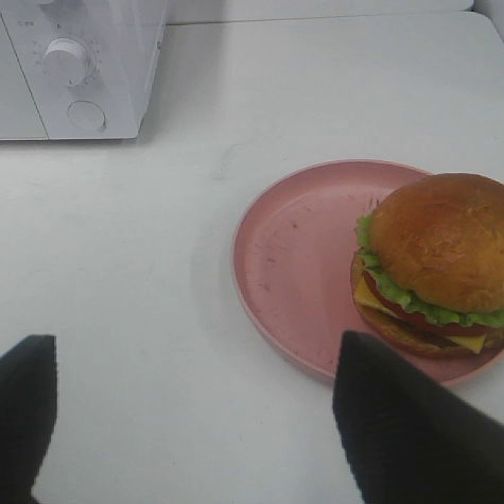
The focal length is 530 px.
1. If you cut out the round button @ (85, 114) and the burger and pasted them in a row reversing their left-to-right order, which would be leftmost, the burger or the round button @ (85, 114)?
The burger
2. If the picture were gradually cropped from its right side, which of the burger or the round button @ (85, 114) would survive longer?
The round button
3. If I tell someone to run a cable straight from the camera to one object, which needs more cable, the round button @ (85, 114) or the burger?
The round button
